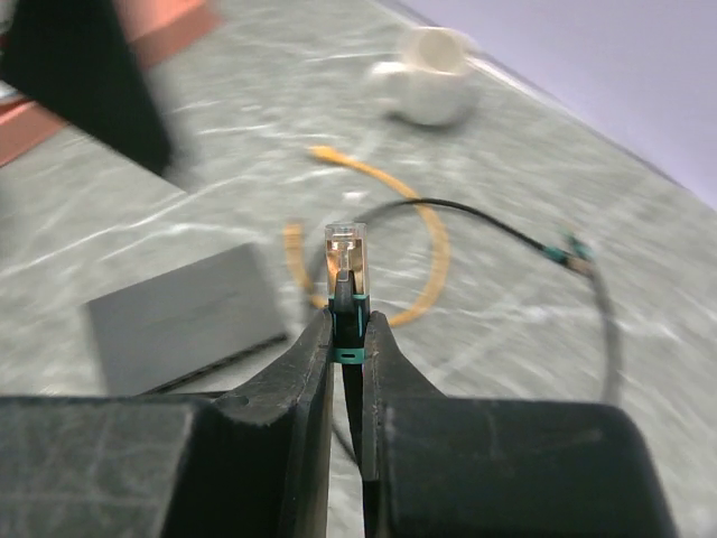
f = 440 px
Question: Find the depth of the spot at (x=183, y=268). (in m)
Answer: 0.413 metres

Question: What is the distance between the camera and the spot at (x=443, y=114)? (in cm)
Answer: 52.5 centimetres

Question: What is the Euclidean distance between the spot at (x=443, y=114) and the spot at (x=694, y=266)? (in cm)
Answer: 34.0 centimetres

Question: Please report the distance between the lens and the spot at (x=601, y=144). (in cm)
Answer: 57.5 centimetres

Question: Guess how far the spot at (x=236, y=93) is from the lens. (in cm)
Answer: 54.9 centimetres

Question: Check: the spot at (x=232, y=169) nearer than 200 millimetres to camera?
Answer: No

